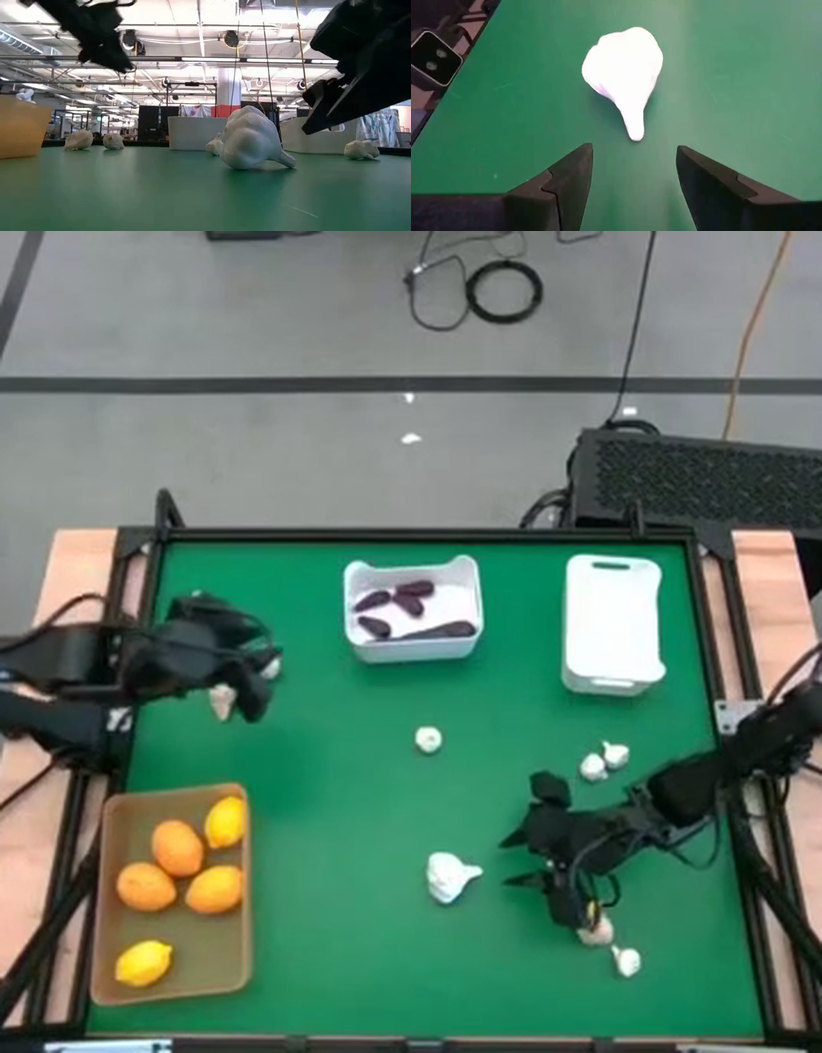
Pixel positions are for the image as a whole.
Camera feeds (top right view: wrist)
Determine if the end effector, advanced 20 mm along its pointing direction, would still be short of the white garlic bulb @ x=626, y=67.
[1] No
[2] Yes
2
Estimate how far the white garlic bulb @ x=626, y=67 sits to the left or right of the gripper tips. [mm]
Left 4 mm
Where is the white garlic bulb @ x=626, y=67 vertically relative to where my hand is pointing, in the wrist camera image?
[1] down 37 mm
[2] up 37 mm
2
